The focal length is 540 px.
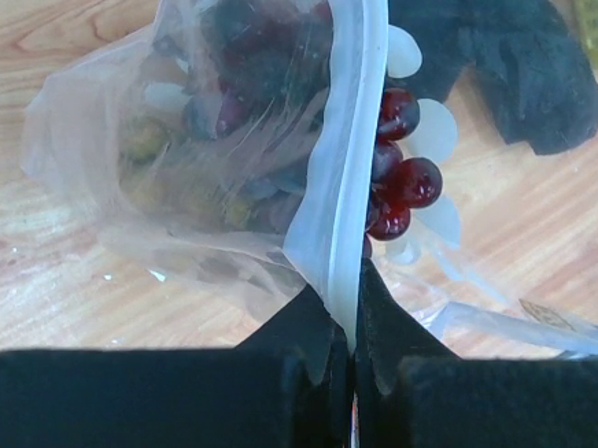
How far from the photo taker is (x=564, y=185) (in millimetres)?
429

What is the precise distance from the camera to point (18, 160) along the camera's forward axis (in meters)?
0.309

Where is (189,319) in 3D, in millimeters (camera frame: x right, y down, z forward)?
(-68, 60, 352)

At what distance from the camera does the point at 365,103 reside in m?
0.102

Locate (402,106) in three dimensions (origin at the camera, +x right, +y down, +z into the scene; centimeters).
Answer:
(3.9, -4.5, 19.8)

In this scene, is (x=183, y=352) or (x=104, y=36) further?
(x=104, y=36)

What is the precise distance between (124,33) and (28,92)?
62mm

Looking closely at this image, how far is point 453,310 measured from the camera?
0.404 meters

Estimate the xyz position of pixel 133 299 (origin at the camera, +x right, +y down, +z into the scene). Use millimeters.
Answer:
(-100, 45, 339)

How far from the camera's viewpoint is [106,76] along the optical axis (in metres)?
0.312

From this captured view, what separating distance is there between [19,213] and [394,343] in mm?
286

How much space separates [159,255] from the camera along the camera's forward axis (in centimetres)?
33.0

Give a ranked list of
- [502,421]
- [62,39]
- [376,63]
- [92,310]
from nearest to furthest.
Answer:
[502,421], [376,63], [62,39], [92,310]

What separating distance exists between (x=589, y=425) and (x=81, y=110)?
32.3cm

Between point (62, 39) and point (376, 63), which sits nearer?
point (376, 63)

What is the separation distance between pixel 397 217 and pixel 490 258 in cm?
24.1

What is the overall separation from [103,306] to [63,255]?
0.038 meters

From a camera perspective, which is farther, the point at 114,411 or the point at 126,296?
the point at 126,296

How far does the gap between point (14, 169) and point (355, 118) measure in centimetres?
26.7

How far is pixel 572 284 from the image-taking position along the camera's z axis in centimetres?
44.7

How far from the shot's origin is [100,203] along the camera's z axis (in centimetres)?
32.3

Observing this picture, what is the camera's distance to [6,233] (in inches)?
12.34

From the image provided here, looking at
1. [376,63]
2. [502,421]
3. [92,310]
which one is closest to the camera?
[502,421]
